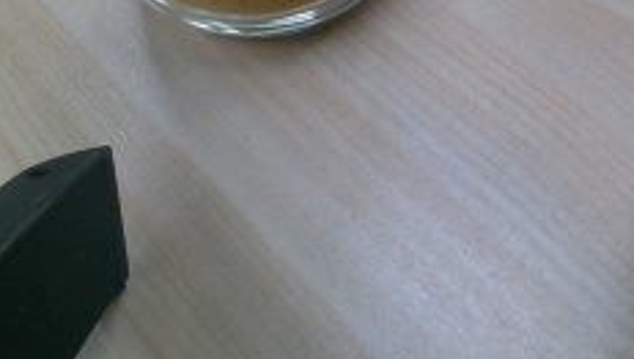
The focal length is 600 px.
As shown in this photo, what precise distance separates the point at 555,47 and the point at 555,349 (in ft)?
0.236

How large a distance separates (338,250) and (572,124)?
6.3 cm

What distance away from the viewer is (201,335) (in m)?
0.127

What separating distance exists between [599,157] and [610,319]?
0.036 meters

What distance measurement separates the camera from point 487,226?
13.0cm

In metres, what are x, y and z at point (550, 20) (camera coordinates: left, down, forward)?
(-0.060, -0.041, 0.147)

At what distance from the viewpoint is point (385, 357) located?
4.85 inches

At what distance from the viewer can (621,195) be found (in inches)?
5.13

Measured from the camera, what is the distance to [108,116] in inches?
5.74

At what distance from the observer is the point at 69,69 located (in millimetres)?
153

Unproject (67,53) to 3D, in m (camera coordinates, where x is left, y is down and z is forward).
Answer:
(0.064, -0.032, 0.155)

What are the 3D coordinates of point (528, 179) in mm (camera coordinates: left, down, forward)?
(-48, 0, 133)

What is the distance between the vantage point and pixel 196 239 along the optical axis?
133mm

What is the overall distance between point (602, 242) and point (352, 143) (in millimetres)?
59

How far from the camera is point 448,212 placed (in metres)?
0.131

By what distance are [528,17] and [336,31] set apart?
5.0 centimetres

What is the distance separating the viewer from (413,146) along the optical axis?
13.8 cm

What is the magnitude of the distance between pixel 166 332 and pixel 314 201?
0.135 feet
